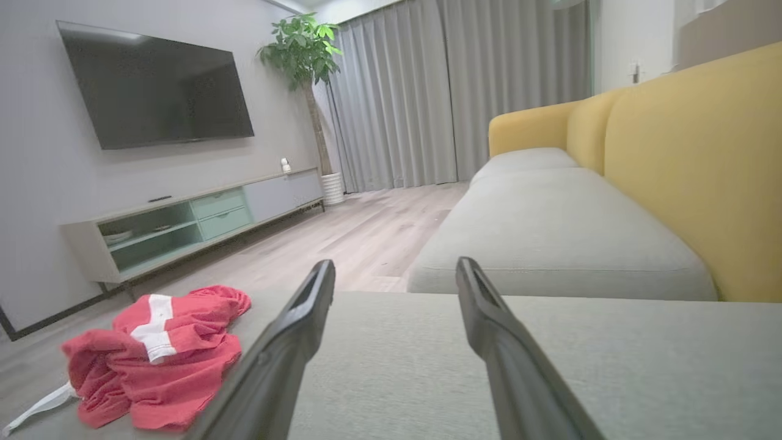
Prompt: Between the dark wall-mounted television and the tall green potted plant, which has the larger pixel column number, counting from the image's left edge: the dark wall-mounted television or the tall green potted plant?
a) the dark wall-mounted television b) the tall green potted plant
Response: b

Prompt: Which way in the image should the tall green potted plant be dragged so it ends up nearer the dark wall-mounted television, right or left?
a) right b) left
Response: b

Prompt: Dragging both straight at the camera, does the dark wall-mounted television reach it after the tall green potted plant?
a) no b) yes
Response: a

